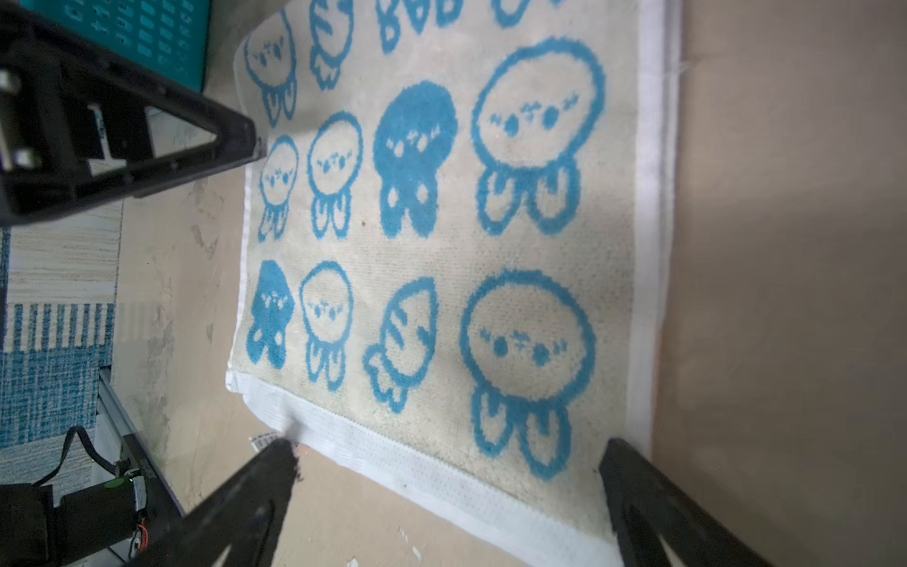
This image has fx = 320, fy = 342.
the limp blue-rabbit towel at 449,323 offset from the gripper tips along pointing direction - 5.5 centimeters
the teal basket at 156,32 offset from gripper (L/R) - left: 24.7 centimeters
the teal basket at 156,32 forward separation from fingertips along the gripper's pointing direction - 27.4 centimeters
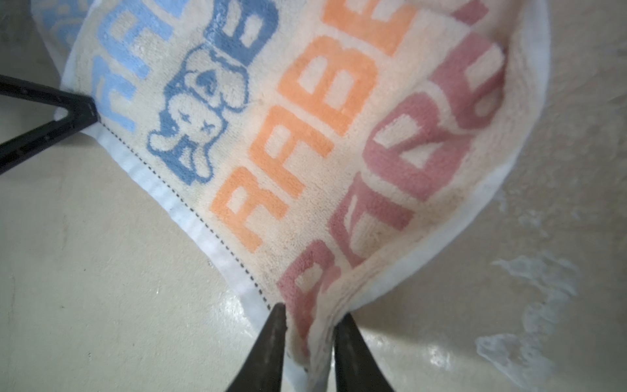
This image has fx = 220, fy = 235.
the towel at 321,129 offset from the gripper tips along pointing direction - 5.9 centimeters
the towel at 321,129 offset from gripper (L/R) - right: 0.8 centimeters
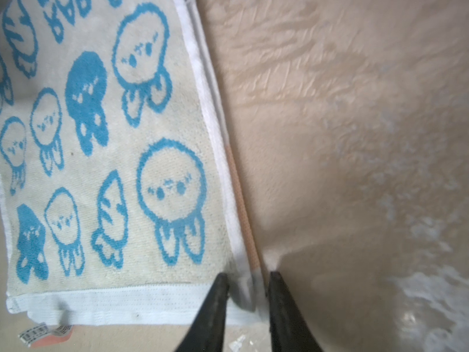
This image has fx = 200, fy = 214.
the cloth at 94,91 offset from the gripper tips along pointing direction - 8.5 centimeters
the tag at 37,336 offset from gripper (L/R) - left: 17.2 centimeters
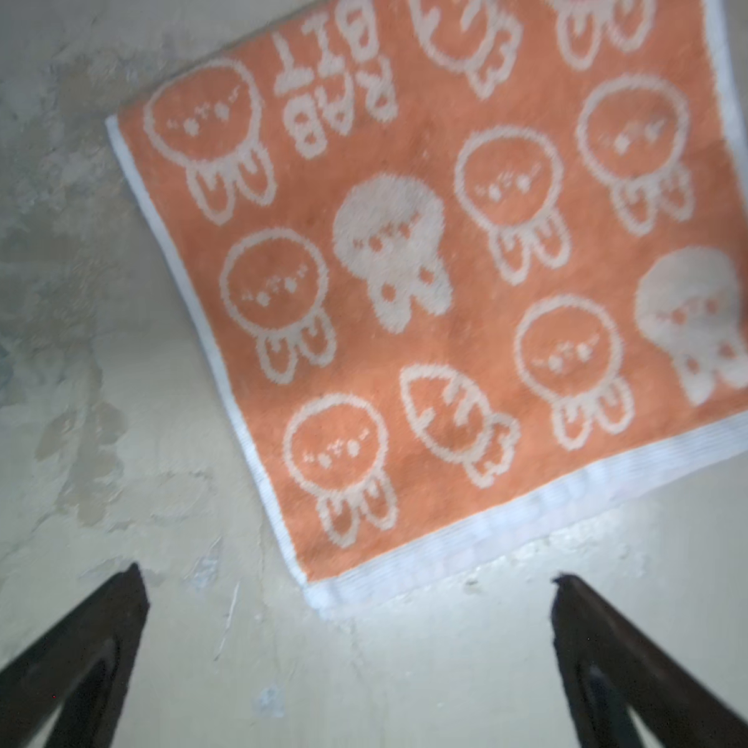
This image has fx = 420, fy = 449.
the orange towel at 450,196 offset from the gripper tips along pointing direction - 14.7 centimeters
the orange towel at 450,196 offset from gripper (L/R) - right: 5.1 centimeters
